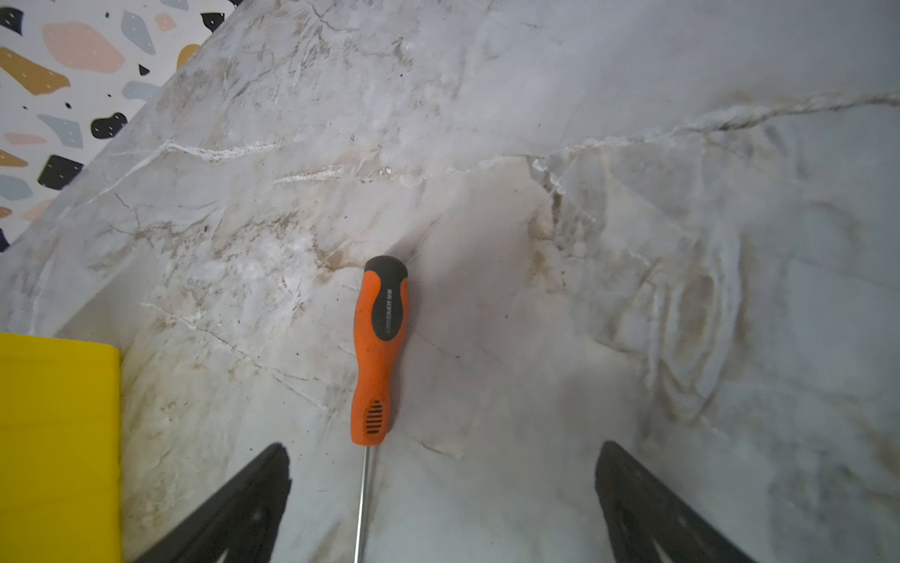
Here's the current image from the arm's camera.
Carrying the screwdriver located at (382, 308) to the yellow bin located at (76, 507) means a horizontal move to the left in the frame.
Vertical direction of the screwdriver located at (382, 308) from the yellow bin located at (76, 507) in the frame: up
